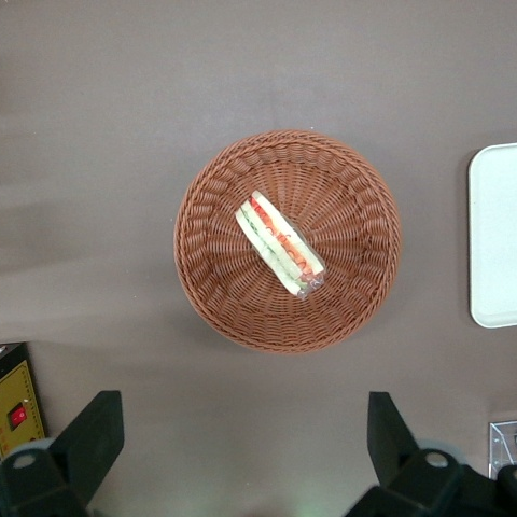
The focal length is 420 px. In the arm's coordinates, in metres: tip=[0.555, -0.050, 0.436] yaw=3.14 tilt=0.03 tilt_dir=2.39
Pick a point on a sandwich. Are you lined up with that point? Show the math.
Sandwich: pixel (279, 245)
Spot straight below the gripper: (260, 253)
Gap right in the picture ≈ 0.023 m
Gap up in the picture ≈ 0.012 m
Picture right, in the arm's axes = (cos(yaw), sin(yaw)) = (cos(3.14), sin(3.14)) = (-1.000, 0.002)
Picture up, in the arm's axes = (-sin(yaw), cos(yaw)) = (-0.002, -1.000)
Move = gap right × picture right + gap up × picture up = 0.023 × (-1.000, 0.002) + 0.012 × (-0.002, -1.000) = (-0.023, -0.012) m
New position = tip + move = (0.555, -0.050) + (-0.023, -0.012) = (0.532, -0.062) m
Length of the move = √((-0.023)² + (-0.012)²) = 0.026 m
Lined up (within 0.02 m)? 0.026 ≥ 0.02, so no
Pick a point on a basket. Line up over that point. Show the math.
Basket: pixel (363, 190)
Spot straight below the gripper: (260, 253)
Gap right in the picture ≈ 0.135 m
Gap up in the picture ≈ 0.073 m
Picture right, in the arm's axes = (cos(yaw), sin(yaw)) = (cos(3.14), sin(3.14)) = (-1.000, 0.002)
Picture up, in the arm's axes = (-sin(yaw), cos(yaw)) = (-0.002, -1.000)
Move = gap right × picture right + gap up × picture up = 0.135 × (-1.000, 0.002) + 0.073 × (-0.002, -1.000) = (-0.135, -0.073) m
New position = tip + move = (0.555, -0.050) + (-0.135, -0.073) = (0.420, -0.123) m
Length of the move = √((-0.135)² + (-0.073)²) = 0.153 m
Lined up already (within 0.02 m)? 0.153 ≥ 0.02, so no
